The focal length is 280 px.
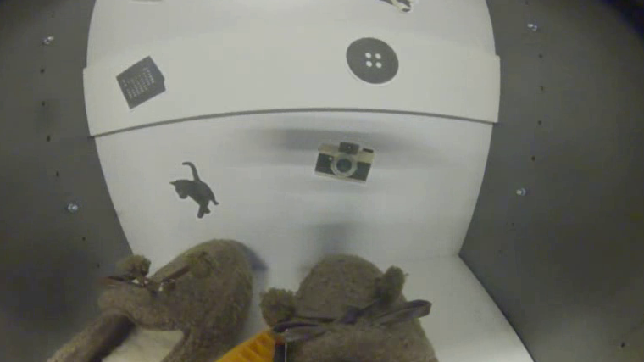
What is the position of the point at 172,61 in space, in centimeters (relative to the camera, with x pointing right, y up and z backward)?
(-10.2, 10.4, -16.1)

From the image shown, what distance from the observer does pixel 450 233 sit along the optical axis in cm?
24.7

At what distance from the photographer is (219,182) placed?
202mm

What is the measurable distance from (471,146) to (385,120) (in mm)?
84

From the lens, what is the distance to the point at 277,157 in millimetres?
200

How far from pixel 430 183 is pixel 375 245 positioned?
0.261 feet

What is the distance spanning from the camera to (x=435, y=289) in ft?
0.715

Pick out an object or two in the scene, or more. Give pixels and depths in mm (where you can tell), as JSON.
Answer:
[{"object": "shoe cabinet", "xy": [2, 191]}, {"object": "cat", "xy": [195, 188], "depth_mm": 201}]

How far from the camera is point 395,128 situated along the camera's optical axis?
0.202 m

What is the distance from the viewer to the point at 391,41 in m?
0.176

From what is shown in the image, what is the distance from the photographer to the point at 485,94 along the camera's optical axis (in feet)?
0.639

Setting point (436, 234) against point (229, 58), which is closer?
point (229, 58)

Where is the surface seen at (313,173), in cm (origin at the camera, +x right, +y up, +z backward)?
(-0.6, 0.7, -20.8)

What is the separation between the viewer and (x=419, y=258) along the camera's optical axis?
0.255 meters

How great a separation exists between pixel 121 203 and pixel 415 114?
0.256 meters

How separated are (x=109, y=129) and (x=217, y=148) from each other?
95mm
